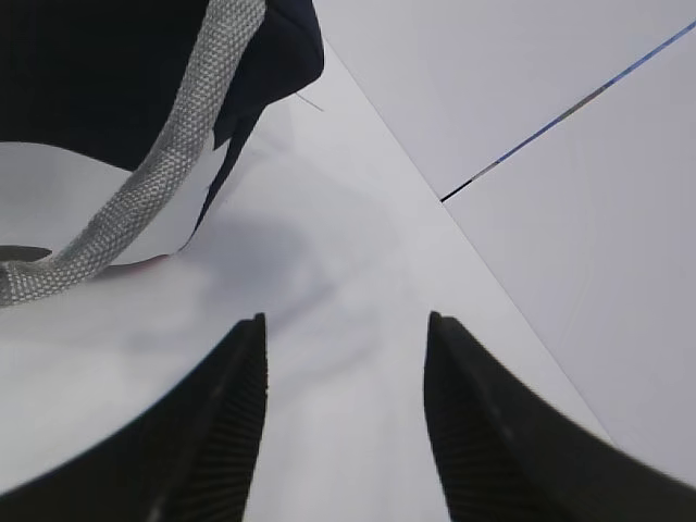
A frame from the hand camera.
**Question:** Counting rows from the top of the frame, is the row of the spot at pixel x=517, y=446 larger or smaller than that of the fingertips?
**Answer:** larger

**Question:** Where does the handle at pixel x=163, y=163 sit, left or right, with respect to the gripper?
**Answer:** left

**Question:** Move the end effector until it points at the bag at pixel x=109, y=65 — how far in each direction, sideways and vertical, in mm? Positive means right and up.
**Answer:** (-79, +52)

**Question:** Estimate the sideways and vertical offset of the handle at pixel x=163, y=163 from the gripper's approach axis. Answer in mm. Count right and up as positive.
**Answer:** (-62, +20)

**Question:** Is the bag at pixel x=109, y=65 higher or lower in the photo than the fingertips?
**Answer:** higher

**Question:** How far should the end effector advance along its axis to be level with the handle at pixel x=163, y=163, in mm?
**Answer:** 84

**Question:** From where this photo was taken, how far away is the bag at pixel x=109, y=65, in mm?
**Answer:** 184

